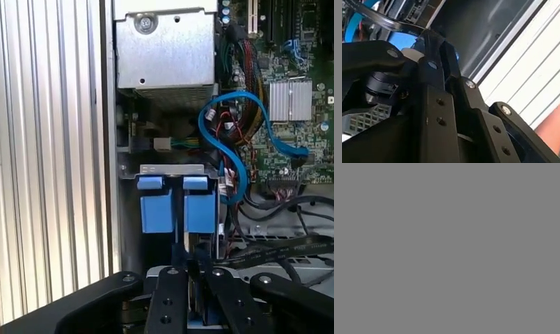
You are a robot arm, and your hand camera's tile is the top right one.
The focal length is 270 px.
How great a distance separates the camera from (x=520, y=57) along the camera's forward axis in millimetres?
409

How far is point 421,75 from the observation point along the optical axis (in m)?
0.108

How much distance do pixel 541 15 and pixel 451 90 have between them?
0.293m

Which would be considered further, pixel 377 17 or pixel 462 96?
pixel 377 17

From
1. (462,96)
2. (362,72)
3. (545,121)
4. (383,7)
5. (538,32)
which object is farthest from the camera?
(545,121)

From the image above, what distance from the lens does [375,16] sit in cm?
14.3

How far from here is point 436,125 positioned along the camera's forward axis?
0.083m

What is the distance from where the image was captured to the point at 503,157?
8.4 cm

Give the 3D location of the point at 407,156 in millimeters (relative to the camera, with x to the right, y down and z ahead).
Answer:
(-12, 21, 76)

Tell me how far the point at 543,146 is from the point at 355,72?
0.254ft

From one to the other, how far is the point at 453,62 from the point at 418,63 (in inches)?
1.11

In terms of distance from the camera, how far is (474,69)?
0.201 meters

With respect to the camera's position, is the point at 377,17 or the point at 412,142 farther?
the point at 377,17

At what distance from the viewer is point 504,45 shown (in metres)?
0.186

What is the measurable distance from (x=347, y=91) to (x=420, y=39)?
0.064 m

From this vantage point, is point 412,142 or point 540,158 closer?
point 412,142

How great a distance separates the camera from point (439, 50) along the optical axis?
14.1cm

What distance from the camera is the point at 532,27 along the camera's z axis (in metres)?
0.381

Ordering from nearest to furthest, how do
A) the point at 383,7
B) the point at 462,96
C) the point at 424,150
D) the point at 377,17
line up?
the point at 424,150
the point at 462,96
the point at 377,17
the point at 383,7

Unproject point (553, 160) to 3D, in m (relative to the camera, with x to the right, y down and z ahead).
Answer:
(0.036, 0.028, 0.102)

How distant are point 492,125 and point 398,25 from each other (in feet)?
0.271

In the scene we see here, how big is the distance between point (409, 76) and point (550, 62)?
35.9cm

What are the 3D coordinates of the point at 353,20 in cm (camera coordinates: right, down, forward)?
(-7.6, -4.8, 19.8)
